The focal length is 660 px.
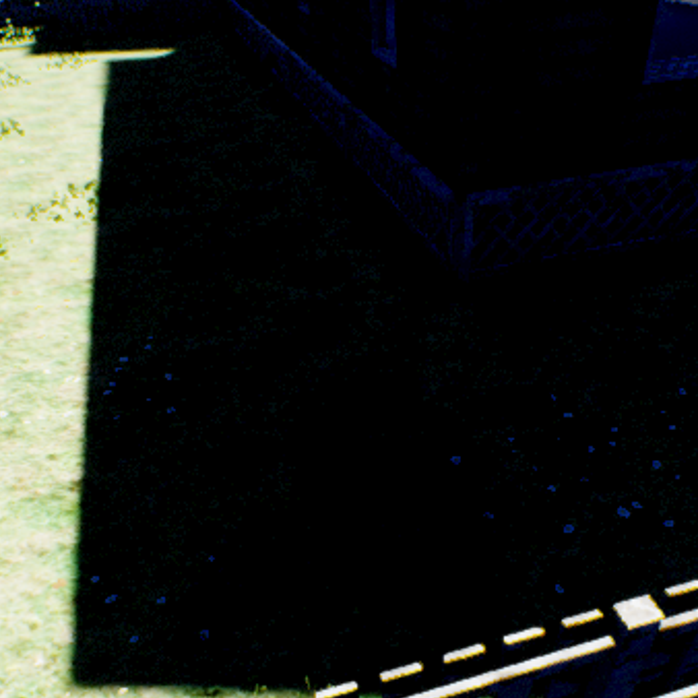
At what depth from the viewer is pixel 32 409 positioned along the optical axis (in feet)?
21.4

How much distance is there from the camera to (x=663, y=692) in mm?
3400

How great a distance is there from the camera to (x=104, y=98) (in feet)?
57.5

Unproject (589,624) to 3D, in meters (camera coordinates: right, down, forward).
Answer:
(1.06, 1.22, 2.73)

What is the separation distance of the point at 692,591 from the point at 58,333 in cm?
703

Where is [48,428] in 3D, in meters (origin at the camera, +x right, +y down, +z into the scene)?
(-2.82, 0.80, 6.24)

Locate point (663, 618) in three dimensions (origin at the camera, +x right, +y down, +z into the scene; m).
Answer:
(1.46, 1.26, 2.88)

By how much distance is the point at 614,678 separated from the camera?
9.45 ft

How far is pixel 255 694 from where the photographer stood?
3821 mm

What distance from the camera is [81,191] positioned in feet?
38.2

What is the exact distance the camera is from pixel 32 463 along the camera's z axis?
5.83 m

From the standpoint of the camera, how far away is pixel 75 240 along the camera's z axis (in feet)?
32.9

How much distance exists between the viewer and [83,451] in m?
5.92

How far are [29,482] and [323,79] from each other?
954cm
